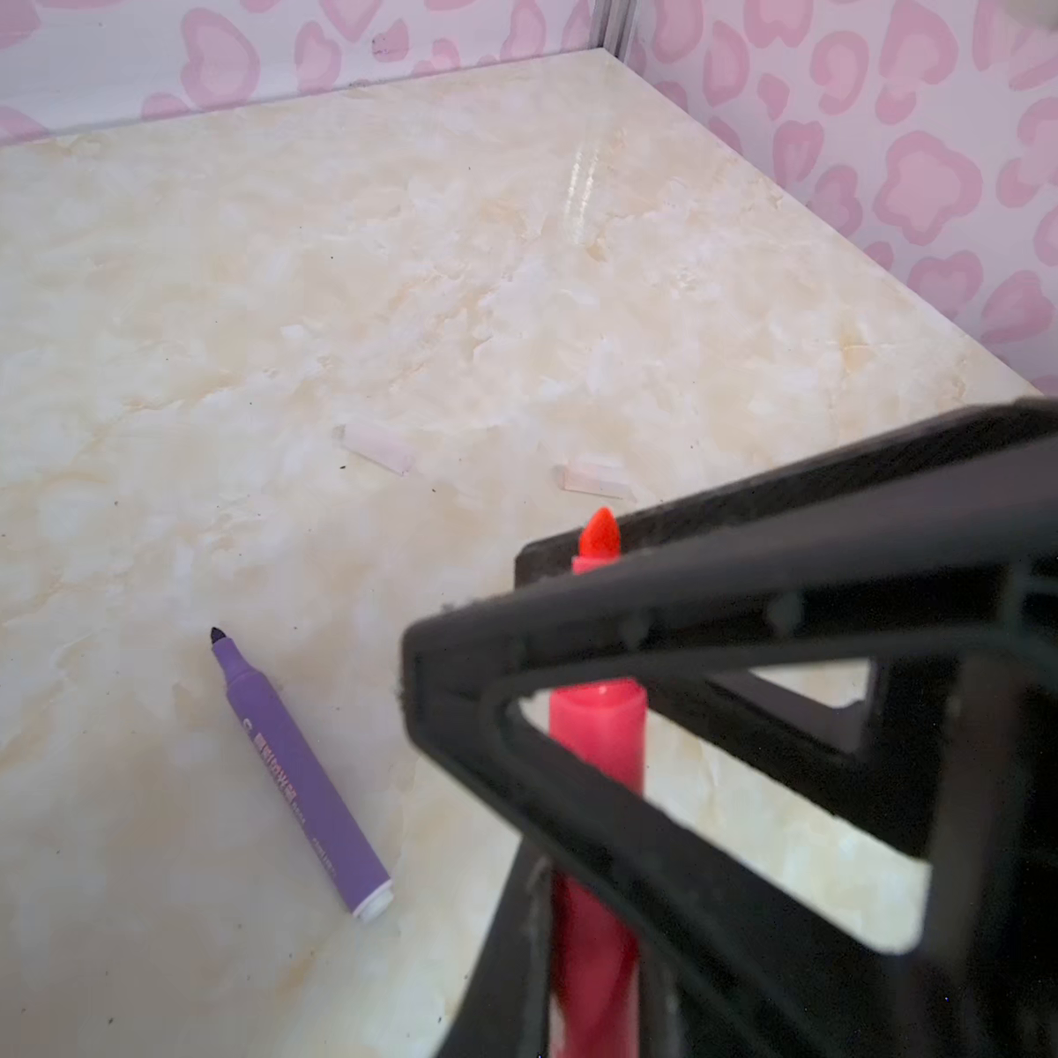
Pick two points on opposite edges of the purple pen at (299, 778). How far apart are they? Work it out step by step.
True span ≈ 12.5 cm
Edges: (211, 629), (380, 912)
Span in pixels = sqrt((380 - 211)^2 + (912 - 629)^2) = 330 px
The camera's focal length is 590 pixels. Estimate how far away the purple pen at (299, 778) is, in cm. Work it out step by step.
Depth = focal length * true span / span in pixels = 590 * 12.5 / 330 = 22.3 cm
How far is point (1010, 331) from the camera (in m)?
0.538
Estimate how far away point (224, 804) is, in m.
0.222
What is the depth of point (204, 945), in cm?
20.1
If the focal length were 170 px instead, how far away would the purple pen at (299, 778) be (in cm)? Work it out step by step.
Depth = focal length * true span / span in pixels = 170 * 12.5 / 330 = 6.4 cm
